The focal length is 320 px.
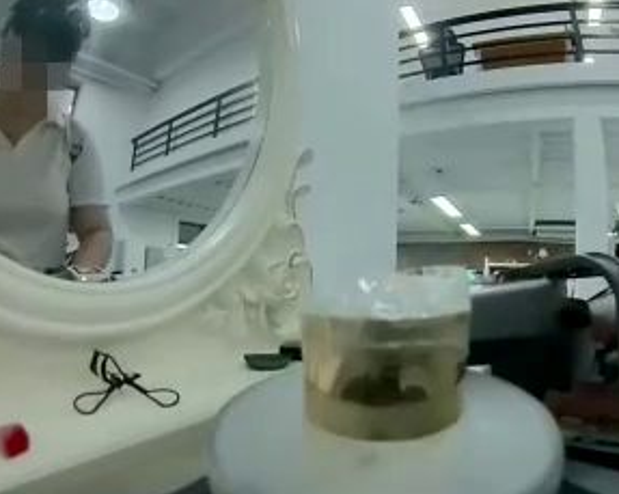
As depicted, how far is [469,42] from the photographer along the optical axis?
2896 mm

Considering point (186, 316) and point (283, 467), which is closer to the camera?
point (283, 467)

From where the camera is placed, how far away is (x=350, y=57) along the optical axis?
2.293 feet

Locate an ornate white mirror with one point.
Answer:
(59, 63)

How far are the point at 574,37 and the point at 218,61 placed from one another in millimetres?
4326

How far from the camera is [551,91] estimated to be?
7.015ft

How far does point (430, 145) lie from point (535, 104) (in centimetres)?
112.4

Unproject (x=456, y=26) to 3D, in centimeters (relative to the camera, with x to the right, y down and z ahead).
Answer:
(143.9, -240.6, 296.6)

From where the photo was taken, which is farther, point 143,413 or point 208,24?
point 208,24

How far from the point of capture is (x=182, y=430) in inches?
8.57

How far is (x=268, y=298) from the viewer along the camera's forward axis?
45.0cm

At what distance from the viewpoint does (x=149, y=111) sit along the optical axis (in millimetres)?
5461

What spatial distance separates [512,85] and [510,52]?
2.098ft

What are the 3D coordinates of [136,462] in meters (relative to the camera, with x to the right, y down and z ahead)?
(-0.124, 0.141, 0.186)

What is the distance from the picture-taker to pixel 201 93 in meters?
4.608

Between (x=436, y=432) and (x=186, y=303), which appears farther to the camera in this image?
(x=186, y=303)

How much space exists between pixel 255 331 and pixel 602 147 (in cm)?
279.5

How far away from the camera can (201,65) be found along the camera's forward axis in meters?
4.667
